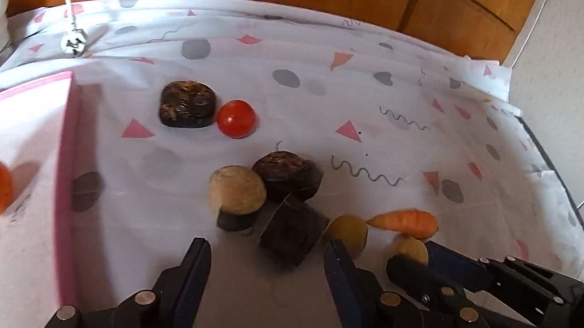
Input: If crop_x is updated from the cherry tomato at pixel 237,116's center x to the carrot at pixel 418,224's center x, does the crop move toward the right or left?
[A] right
[B] left
Output: A
Input: Suppose the picture is rotated 270 degrees counterclockwise. Is the carrot then in the bottom or top half?
[A] top
[B] bottom
Output: B
